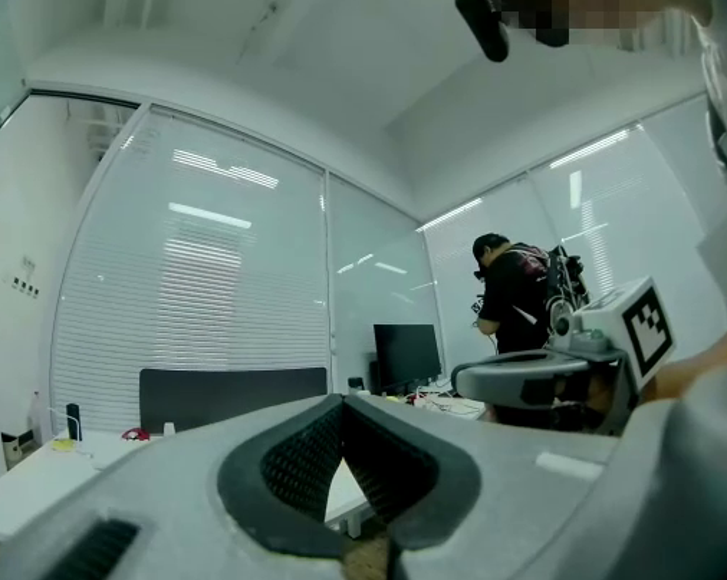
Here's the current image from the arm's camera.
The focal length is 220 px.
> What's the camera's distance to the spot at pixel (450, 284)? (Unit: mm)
2075 millimeters from the camera.
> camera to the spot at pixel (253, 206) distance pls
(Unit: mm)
1054 millimeters or so.
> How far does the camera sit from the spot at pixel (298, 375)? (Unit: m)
0.940 meters.
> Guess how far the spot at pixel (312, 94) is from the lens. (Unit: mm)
It's about 1724 millimeters away.
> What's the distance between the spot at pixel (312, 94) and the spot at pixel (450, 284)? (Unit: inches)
About 94.5 inches.
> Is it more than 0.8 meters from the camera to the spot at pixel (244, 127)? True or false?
True
